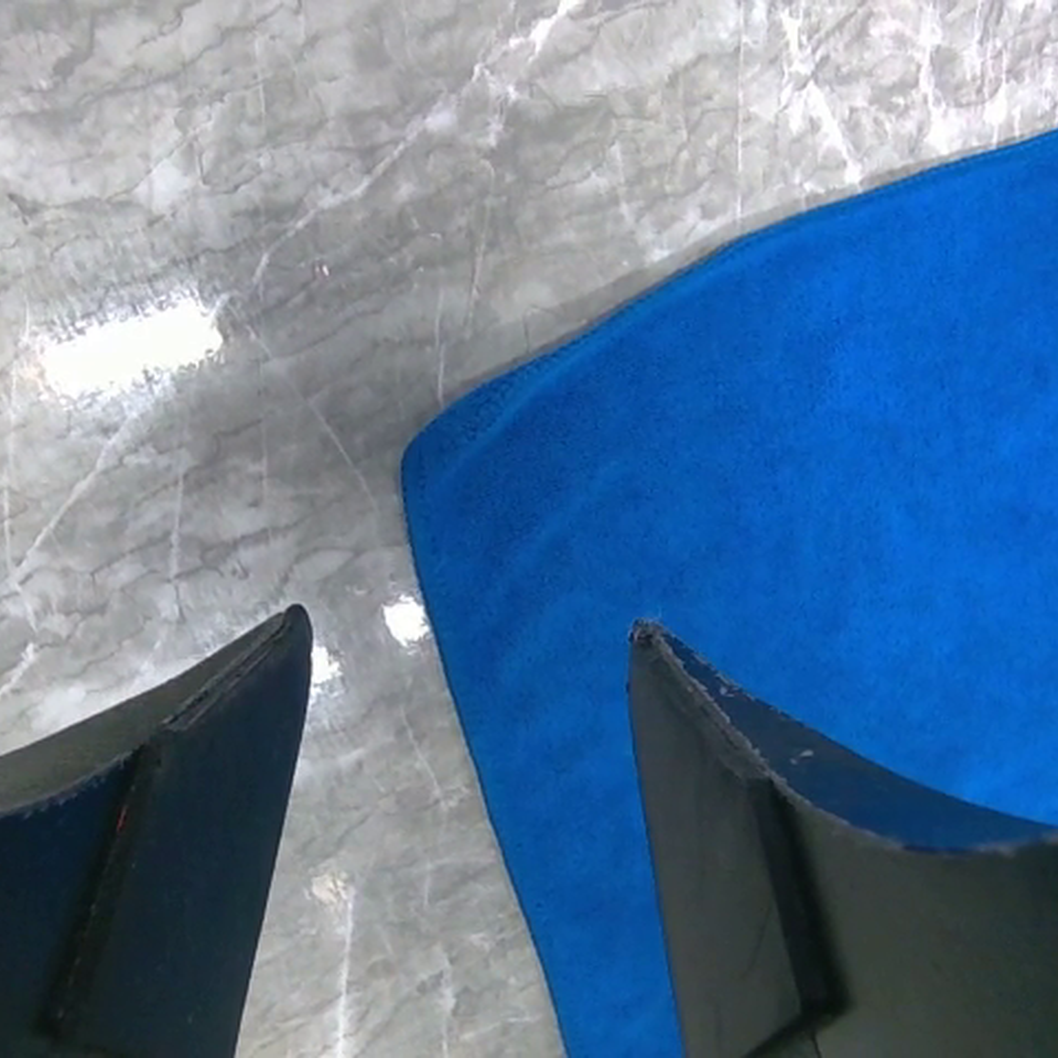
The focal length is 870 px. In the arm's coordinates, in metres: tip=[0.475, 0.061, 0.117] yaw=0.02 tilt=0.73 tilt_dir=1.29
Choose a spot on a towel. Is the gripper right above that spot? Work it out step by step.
Towel: pixel (858, 441)
Spot straight below the gripper: (392, 529)
Gap right in the image ≈ 0.150 m
Gap up in the image ≈ 0.023 m
Image right, in the arm's axes = (cos(yaw), sin(yaw)) = (cos(0.02), sin(0.02)) = (1.000, 0.020)
Image up, in the arm's axes = (-sin(yaw), cos(yaw)) = (-0.020, 1.000)
Move = gap right · image right + gap up · image up = 0.150 · (1.000, 0.020) + 0.023 · (-0.020, 1.000) = (0.150, 0.026) m
Goal = tip + move = (0.475, 0.061) + (0.150, 0.026) = (0.625, 0.087) m
Length of the move = √(0.150² + 0.026²) = 0.152 m
Lined up (within 0.02 m)? 0.152 ≥ 0.02, so no
